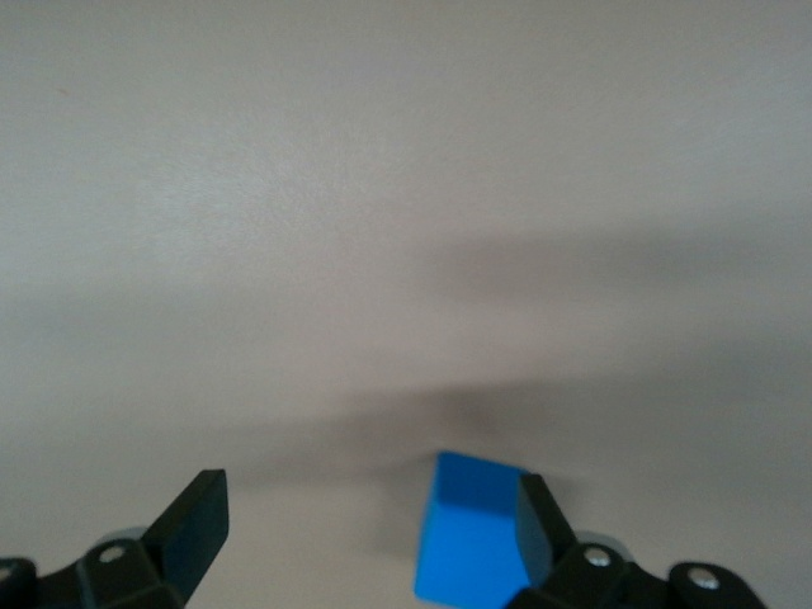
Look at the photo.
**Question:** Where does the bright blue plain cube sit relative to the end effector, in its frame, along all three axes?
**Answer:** Along the gripper's own axes, the bright blue plain cube is offset from the fingertips by 38 mm to the right, 56 mm down and 41 mm forward.

